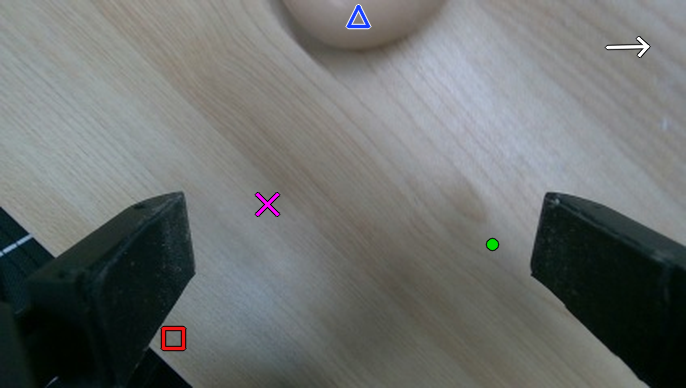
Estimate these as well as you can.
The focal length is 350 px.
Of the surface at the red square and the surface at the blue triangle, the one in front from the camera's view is the surface at the blue triangle.
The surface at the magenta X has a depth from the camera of twelve centimetres.
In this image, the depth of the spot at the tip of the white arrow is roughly eleven centimetres.
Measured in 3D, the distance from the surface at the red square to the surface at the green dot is twelve centimetres.
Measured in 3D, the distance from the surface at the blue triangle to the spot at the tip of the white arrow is nine centimetres.
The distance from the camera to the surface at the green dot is twelve centimetres.
